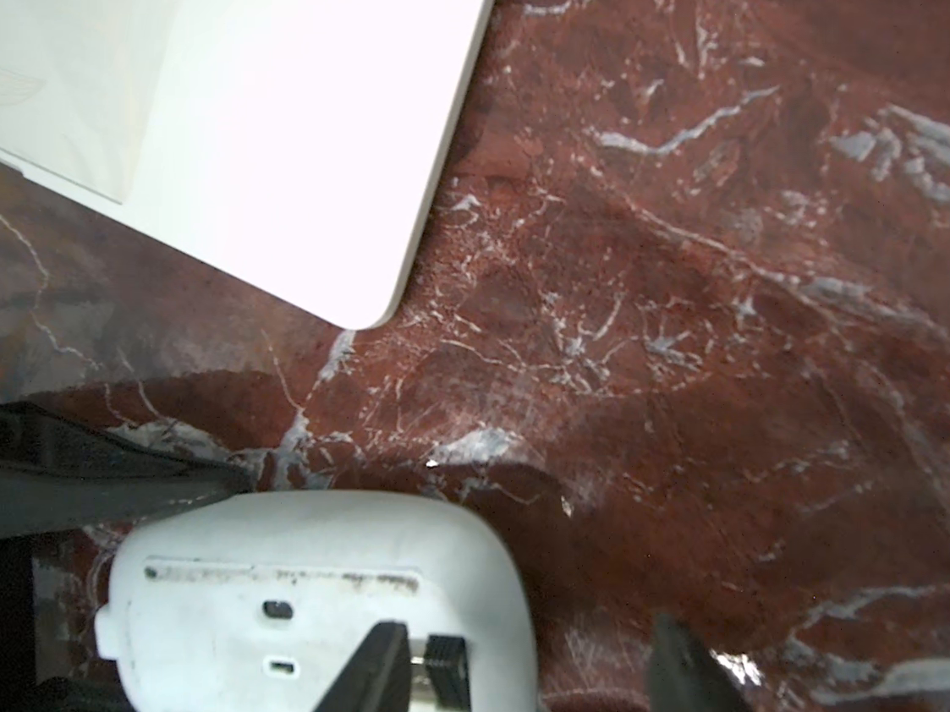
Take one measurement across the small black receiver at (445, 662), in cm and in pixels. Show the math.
True span ≈ 1.4 cm
Edge pixels: (444, 635), (448, 710)
Span in the image = sqrt((448 - 444)^2 + (710 - 635)^2) = 75 px
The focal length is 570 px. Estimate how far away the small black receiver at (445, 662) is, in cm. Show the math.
Depth = focal length * true span / span in the image = 570 * 1.4 / 75 = 10.6 cm
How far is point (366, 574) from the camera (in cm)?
11.7
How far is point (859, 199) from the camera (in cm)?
11.2
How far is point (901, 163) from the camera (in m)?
0.110
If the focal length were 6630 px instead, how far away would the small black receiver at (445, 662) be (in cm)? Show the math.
Depth = focal length * true span / span in the image = 6630 * 1.4 / 75 = 123.8 cm
